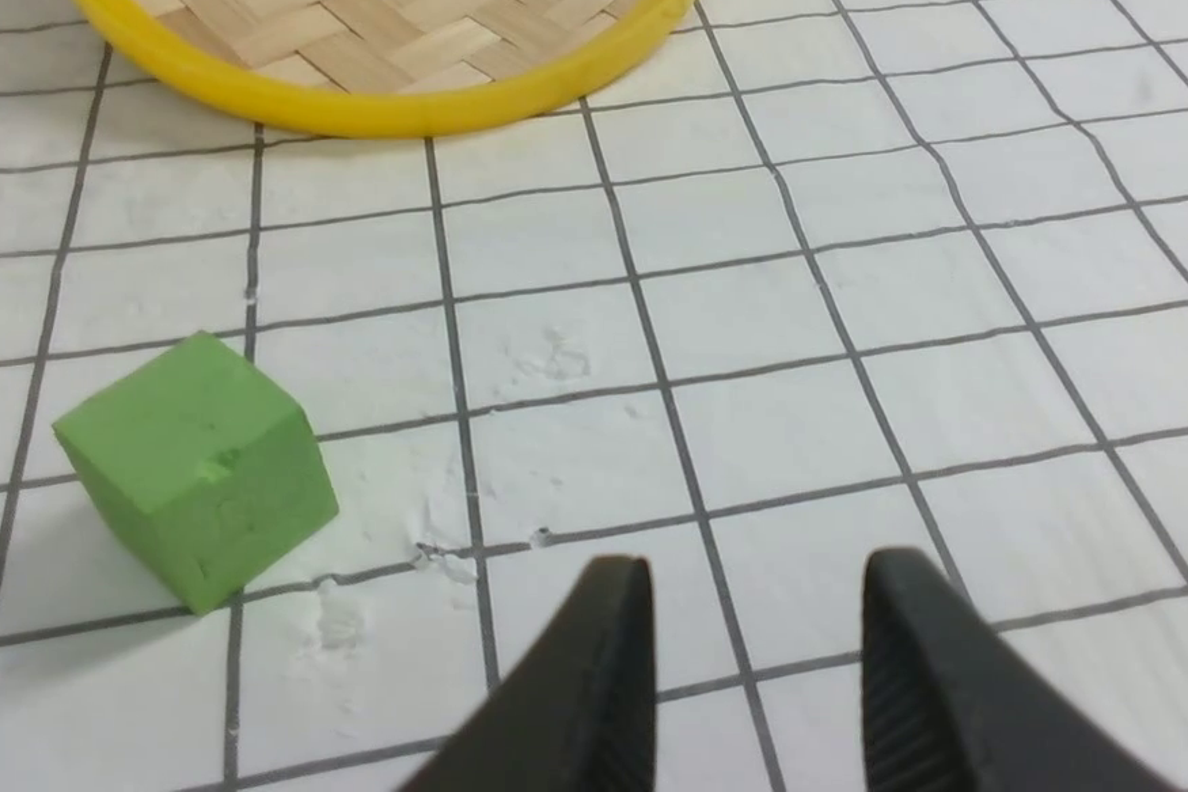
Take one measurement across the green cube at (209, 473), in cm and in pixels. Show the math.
True size ≈ 4.7 cm
Edge pixels: (133, 372), (274, 560)
Apparent size = sqrt((274 - 133)^2 + (560 - 372)^2) = 235 px
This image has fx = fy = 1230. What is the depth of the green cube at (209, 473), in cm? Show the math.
Distance = focal length * true size / apparent size = 1230 * 4.7 / 235 = 24.6 cm
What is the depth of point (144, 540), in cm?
23.5
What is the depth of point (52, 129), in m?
0.365
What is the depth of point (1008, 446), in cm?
28.2
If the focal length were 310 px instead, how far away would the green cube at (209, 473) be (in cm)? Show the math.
Distance = focal length * true size / apparent size = 310 * 4.7 / 235 = 6.2 cm
